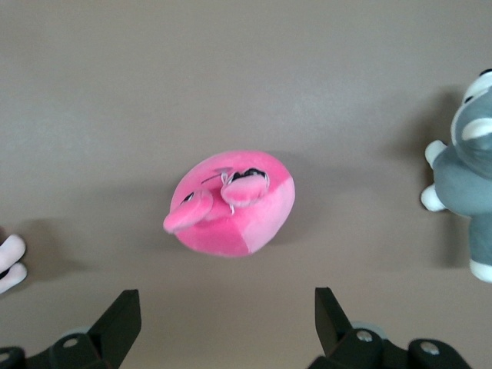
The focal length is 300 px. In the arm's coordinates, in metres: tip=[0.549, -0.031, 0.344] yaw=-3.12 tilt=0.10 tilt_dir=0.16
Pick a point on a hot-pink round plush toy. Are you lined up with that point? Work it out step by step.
Hot-pink round plush toy: at (231, 203)
Where the gripper would land: (253, 213)
Offset right in the picture ≈ -0.022 m
Offset up in the picture ≈ 0.020 m
Picture right, in the arm's axes = (cos(yaw), sin(yaw)) = (cos(-3.12), sin(-3.12)) = (-1.000, -0.022)
Picture up, in the arm's axes = (-sin(yaw), cos(yaw)) = (0.022, -1.000)
Move = offset right × picture right + offset up × picture up = -0.022 × (-1.000, -0.022) + 0.020 × (0.022, -1.000) = (0.022, -0.020) m
Goal = tip + move = (0.549, -0.031) + (0.022, -0.020) = (0.571, -0.051) m
Length of the move = √(0.022² + (-0.020)²) = 0.030 m
Lined up (within 0.02 m)? 0.030 ≥ 0.02, so no
